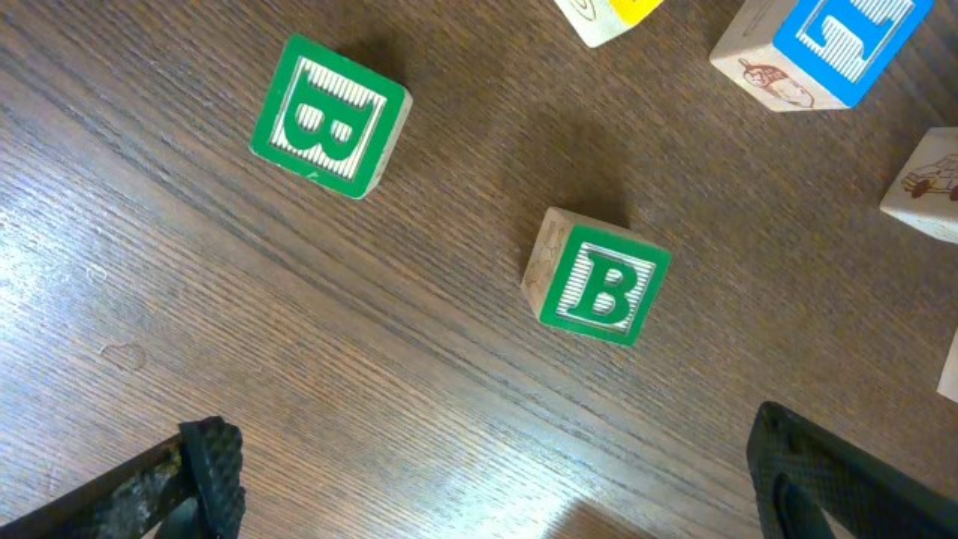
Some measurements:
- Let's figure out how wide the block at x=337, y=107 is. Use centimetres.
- ~3.2 cm
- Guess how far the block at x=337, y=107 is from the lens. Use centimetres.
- ~11.7 cm
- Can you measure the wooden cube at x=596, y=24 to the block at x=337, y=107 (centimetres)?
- ~7.2 cm
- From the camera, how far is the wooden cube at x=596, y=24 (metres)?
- ~0.131 m
